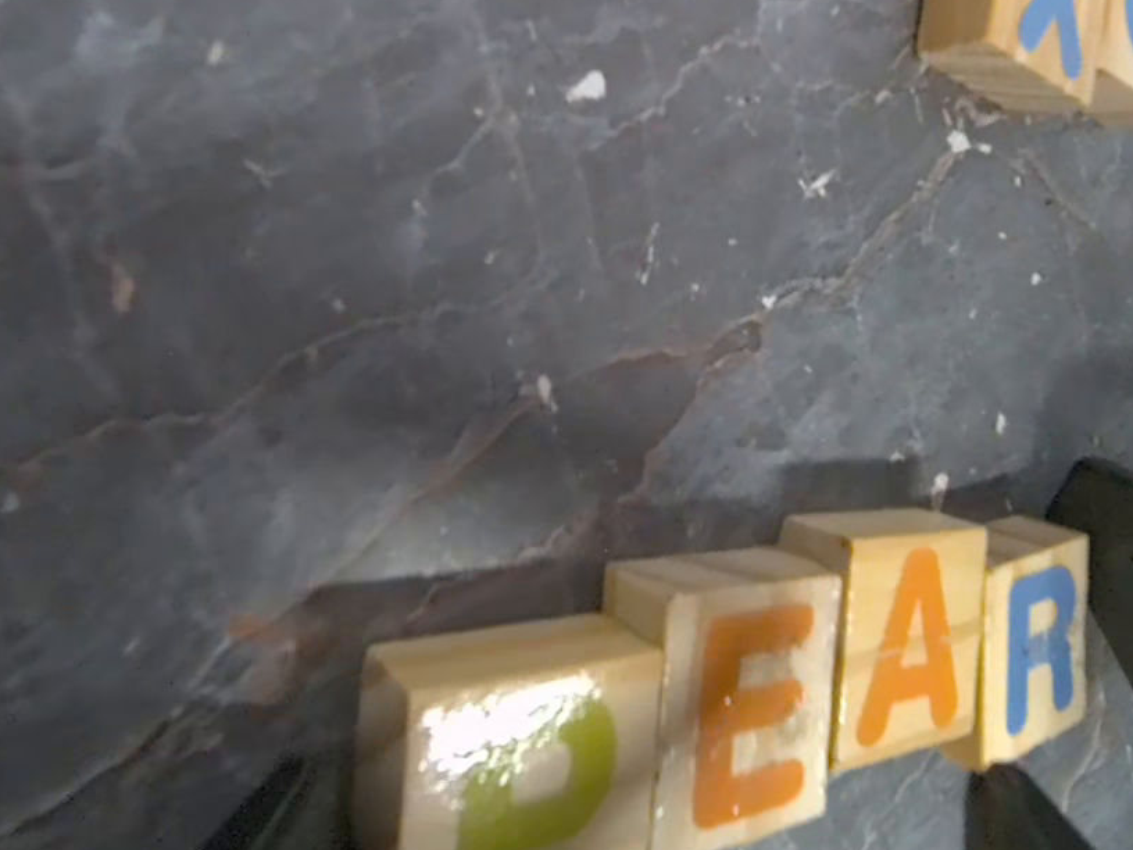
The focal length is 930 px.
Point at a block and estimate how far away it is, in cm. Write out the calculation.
Position in the image: (504, 779)
Opposite edges: (353, 813), (649, 813)
Span in the image = 649 - 353 = 296 px
Actual span: about 3.2 cm
Distance = focal length * actual span / span in the image = 930 * 3.2 / 296 = 10.1 cm
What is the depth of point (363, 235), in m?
0.098
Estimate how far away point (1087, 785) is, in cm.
18.7
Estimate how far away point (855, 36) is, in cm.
13.9
